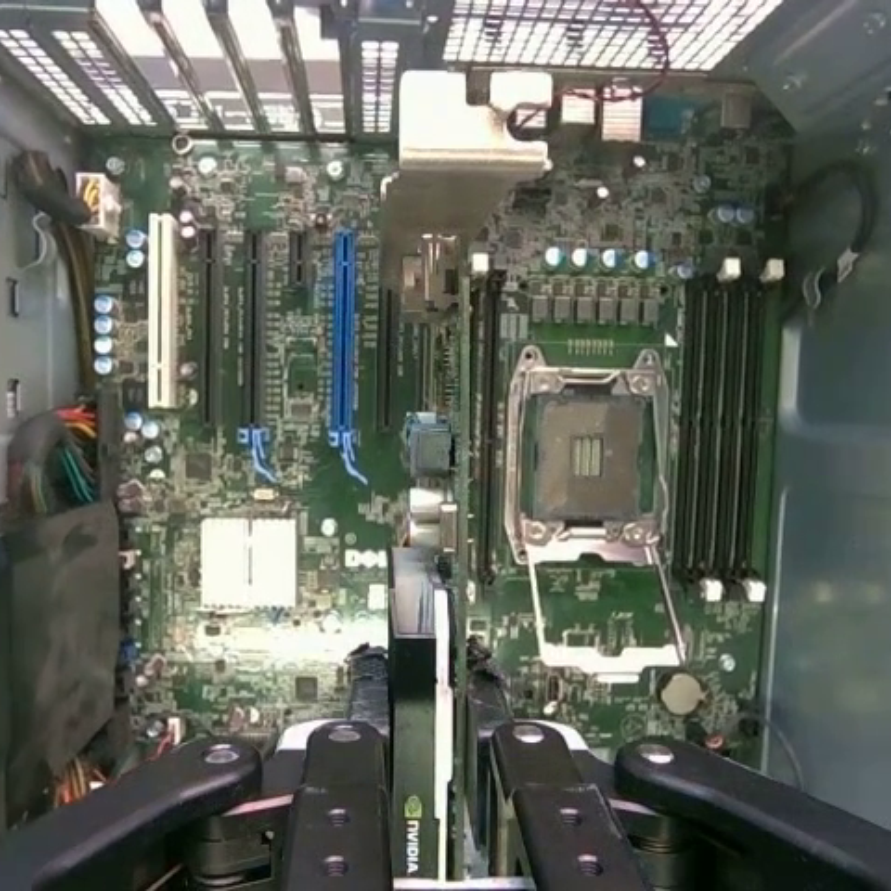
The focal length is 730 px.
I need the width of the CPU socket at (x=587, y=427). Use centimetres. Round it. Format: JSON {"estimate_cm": 7}
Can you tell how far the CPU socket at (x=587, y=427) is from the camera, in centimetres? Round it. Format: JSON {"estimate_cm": 34}
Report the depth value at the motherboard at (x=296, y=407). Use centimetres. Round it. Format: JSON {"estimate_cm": 34}
